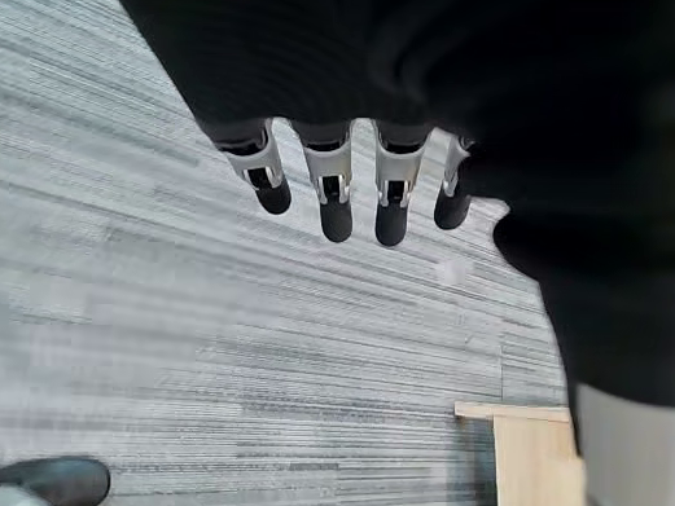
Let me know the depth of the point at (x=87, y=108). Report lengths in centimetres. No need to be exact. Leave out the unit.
57
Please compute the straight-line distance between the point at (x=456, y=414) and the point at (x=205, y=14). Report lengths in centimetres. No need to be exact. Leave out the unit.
81
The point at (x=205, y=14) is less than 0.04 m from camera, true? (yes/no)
no
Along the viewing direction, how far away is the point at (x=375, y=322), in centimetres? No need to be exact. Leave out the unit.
69
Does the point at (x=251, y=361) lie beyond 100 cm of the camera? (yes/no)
no
